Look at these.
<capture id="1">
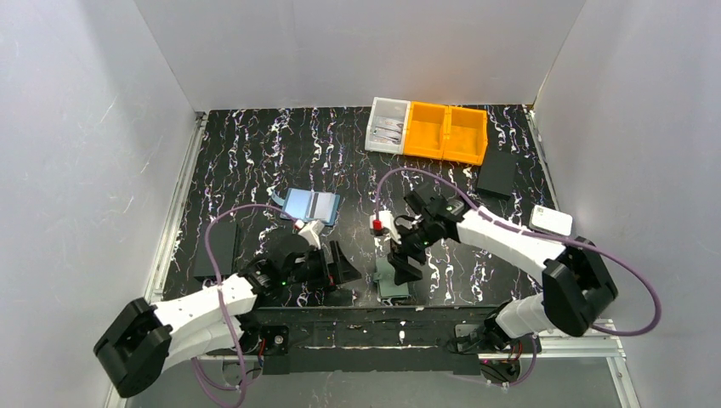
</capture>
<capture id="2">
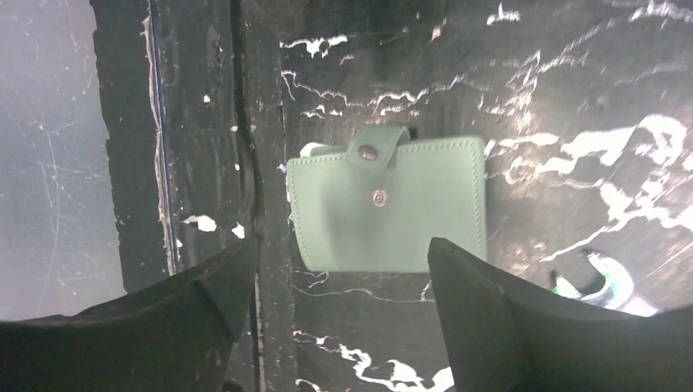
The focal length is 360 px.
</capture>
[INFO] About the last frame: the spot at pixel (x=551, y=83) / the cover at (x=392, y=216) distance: 10.9 centimetres
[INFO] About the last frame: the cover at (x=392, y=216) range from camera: 19.3 centimetres
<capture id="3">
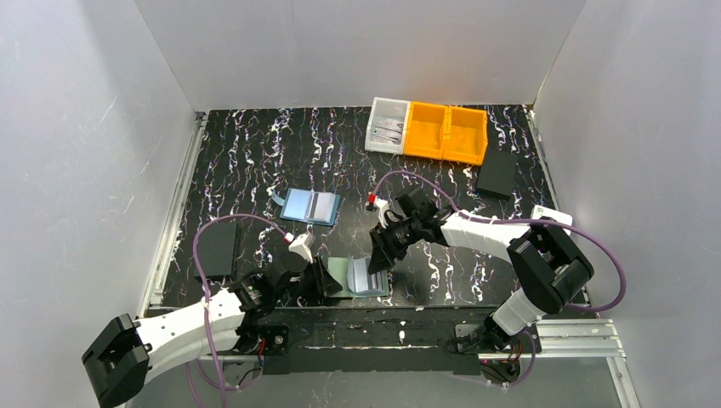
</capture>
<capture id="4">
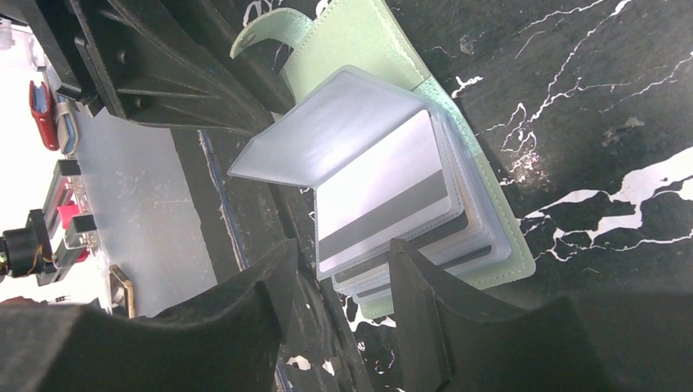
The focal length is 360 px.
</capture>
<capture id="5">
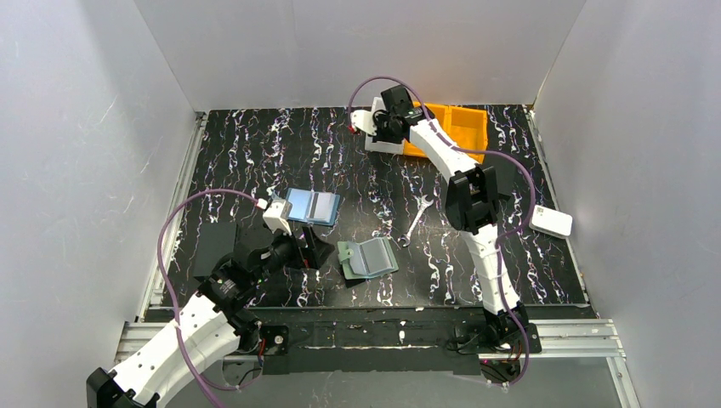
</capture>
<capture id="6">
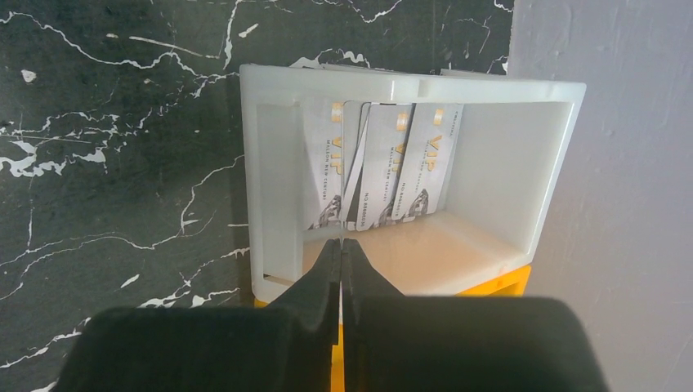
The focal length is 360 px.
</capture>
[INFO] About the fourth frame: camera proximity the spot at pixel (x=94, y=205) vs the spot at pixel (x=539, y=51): the spot at pixel (x=539, y=51)
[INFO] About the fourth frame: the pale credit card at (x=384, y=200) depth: 16.9 centimetres
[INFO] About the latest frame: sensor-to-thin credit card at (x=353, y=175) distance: 22.6 centimetres
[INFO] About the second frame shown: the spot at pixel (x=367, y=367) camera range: 24.1 centimetres
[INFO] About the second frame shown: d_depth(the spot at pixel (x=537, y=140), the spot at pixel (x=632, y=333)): 14.4 centimetres
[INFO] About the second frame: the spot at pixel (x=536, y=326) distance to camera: 6.8 centimetres
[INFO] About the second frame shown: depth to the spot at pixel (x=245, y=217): 25.6 centimetres
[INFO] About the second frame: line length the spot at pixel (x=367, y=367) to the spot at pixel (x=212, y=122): 20.2 centimetres
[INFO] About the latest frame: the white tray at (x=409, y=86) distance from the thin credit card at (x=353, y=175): 9.7 centimetres
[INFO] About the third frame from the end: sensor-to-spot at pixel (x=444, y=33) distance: 16.8 centimetres
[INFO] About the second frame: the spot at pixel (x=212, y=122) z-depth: 25.1 centimetres
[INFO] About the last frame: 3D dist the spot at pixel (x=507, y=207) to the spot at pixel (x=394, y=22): 14.0 centimetres
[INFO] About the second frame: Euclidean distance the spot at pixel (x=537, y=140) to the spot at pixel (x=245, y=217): 19.3 centimetres
